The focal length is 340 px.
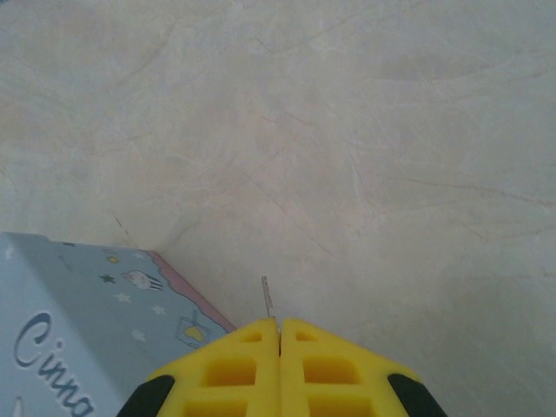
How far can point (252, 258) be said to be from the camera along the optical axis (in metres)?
0.168

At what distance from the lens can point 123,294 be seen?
13.4 centimetres

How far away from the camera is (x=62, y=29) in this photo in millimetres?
316

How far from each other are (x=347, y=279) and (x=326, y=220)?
0.089 feet

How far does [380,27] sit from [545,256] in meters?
0.117

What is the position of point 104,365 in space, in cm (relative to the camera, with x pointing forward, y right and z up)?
(9.7, -4.9, -4.5)

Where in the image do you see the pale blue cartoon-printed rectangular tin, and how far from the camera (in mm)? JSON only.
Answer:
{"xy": [79, 322], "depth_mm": 109}

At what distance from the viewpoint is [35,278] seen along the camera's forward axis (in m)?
0.120

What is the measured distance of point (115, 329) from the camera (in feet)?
0.369

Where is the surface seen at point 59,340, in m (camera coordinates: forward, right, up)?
(0.107, -0.068, -0.041)

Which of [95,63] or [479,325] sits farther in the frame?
[95,63]

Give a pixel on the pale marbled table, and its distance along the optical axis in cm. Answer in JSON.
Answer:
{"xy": [365, 130], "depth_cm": 15.1}

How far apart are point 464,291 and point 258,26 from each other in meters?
0.171

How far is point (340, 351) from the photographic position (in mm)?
72

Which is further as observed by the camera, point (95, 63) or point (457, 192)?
point (95, 63)

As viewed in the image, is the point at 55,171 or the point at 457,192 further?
the point at 55,171

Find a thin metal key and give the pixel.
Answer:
(267, 298)

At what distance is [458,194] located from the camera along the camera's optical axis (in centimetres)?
12.8

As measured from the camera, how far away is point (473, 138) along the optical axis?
129 mm

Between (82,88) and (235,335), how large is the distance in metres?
0.278
